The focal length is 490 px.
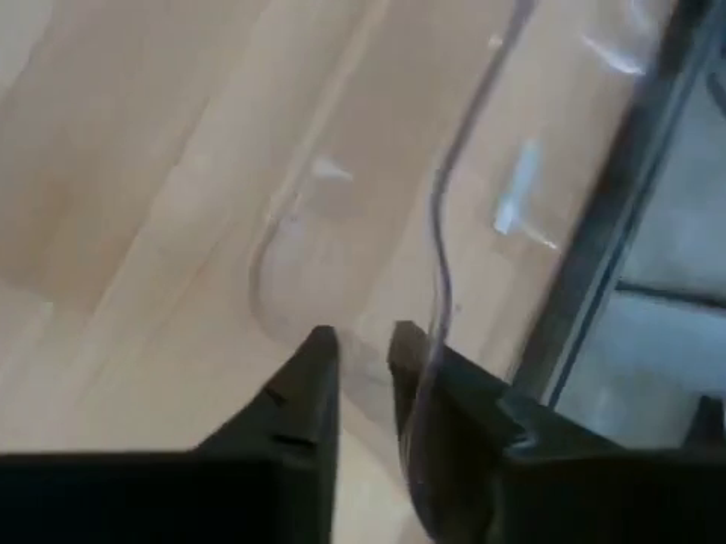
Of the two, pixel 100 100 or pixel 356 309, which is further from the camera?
pixel 356 309

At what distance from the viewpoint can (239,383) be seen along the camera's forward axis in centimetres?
17.2

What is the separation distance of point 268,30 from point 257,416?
0.448 feet

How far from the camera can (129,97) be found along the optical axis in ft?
0.457

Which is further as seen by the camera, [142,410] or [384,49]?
[384,49]

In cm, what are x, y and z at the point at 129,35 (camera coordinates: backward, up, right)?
(-13.7, 6.9, -6.8)

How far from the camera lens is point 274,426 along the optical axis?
0.064 meters

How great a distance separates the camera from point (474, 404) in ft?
0.238

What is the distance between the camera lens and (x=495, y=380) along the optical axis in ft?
0.270

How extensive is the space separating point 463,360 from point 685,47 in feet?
0.891

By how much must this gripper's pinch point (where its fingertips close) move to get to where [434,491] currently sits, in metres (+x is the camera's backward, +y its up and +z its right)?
(0.025, -0.018, 0.013)

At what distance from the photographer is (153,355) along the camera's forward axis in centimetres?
15.4

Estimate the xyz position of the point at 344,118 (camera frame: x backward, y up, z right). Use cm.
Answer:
(-18.0, 5.5, -0.7)

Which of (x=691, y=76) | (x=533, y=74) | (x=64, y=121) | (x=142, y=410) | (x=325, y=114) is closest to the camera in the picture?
(x=64, y=121)

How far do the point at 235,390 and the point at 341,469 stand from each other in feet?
0.202

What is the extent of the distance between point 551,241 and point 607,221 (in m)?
0.032

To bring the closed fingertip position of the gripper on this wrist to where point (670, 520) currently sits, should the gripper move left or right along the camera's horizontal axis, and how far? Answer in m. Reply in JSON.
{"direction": "right", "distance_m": 0.024}

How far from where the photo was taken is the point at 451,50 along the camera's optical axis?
202 mm

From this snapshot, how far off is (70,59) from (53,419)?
0.105 meters

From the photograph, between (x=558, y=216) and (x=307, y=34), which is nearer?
(x=307, y=34)

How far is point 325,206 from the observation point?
181 millimetres

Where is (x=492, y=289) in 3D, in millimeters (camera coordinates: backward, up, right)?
(-235, -8, 59)

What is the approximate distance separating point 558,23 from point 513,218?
3.56 inches

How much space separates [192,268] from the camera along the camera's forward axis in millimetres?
157

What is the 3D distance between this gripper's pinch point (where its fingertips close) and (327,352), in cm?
1.9

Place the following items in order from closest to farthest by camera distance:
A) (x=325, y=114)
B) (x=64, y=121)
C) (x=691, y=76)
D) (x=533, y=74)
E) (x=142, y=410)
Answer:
(x=64, y=121)
(x=142, y=410)
(x=325, y=114)
(x=533, y=74)
(x=691, y=76)

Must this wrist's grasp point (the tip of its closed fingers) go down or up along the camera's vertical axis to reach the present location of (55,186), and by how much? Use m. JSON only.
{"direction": "up", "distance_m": 0.043}
